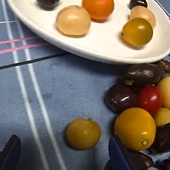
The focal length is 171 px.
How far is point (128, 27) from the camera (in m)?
0.19
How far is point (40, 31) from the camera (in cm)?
15.3
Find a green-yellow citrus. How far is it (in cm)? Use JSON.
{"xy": [136, 32], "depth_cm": 18.5}
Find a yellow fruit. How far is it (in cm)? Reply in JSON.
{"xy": [82, 134], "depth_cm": 13.2}
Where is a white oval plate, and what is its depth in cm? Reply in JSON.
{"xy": [160, 47], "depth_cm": 19.7}
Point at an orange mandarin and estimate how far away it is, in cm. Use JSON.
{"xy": [97, 5], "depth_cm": 19.6}
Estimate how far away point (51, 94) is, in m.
0.17
